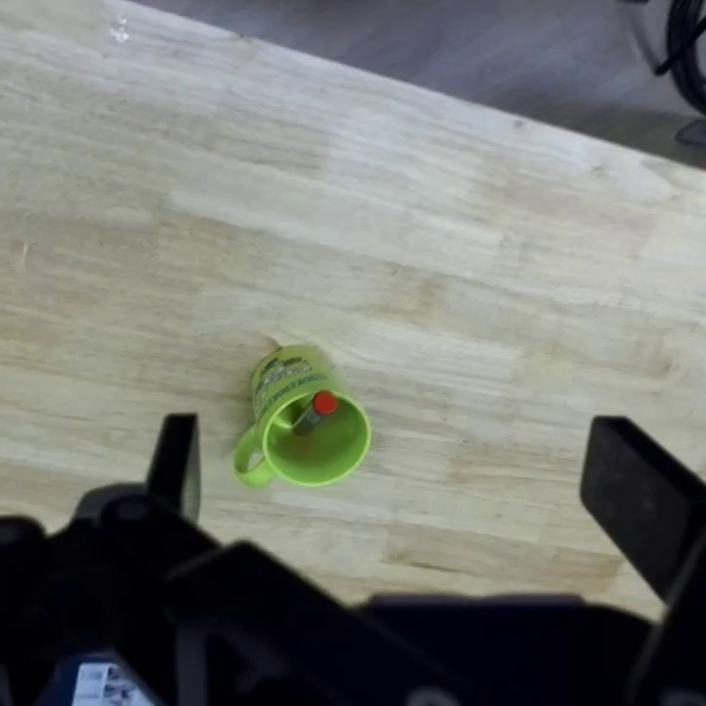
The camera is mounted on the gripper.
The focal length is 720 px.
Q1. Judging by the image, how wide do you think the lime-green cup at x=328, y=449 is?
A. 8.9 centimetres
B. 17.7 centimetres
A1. A. 8.9 centimetres

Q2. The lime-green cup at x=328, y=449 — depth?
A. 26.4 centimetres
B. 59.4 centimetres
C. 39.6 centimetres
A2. B. 59.4 centimetres

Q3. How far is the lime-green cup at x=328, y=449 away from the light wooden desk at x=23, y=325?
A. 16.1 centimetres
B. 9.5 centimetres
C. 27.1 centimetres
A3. C. 27.1 centimetres

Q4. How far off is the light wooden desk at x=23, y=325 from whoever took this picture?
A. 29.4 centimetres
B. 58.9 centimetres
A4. B. 58.9 centimetres

